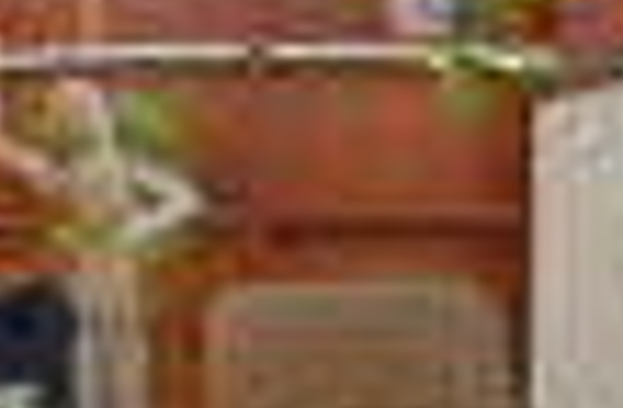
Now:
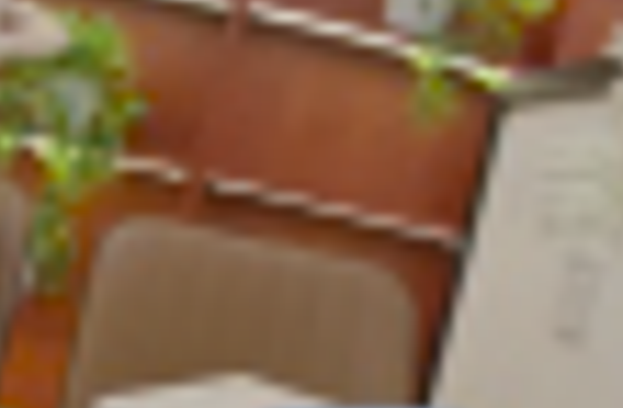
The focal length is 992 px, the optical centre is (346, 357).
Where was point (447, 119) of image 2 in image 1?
[475, 107]
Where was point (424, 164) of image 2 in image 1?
[464, 154]
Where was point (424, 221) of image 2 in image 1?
[474, 204]
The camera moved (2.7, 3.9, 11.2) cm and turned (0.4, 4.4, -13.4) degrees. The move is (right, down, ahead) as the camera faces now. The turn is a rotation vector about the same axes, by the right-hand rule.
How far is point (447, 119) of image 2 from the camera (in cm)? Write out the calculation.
Same point in image 1: (475, 107)
Lens distortion: too large to triangulate
Depth by eye ≈ 241.7 cm
